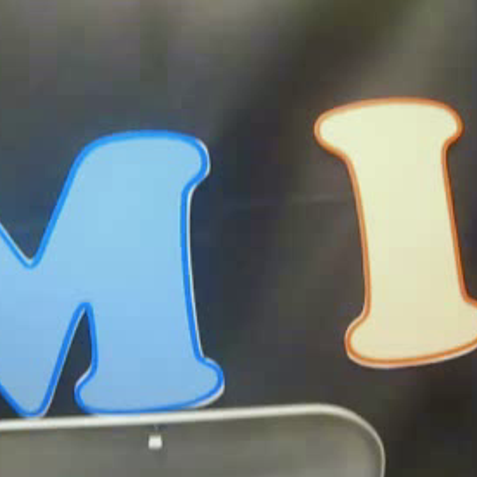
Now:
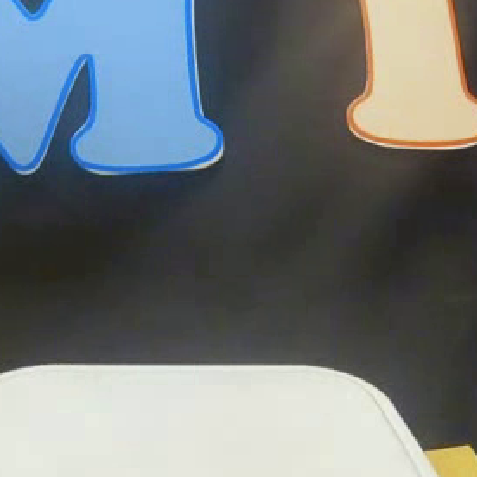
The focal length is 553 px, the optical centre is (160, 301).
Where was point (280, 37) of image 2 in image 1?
[277, 263]
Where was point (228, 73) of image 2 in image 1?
[227, 308]
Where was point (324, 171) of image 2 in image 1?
[325, 388]
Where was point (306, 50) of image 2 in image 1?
[303, 273]
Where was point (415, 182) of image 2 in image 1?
[415, 391]
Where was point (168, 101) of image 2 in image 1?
[168, 344]
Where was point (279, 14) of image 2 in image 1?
[274, 238]
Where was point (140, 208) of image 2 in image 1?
hidden
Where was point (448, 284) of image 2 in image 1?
[449, 475]
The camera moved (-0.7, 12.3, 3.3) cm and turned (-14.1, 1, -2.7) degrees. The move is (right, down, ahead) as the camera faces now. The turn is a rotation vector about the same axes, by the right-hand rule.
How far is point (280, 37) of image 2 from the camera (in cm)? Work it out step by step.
In image 1: (277, 263)
Lens distortion: too large to triangulate
Estimated depth ≈ 46.1 cm
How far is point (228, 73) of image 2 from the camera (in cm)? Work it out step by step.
In image 1: (227, 308)
Lens distortion: too large to triangulate
Estimated depth ≈ 46.8 cm
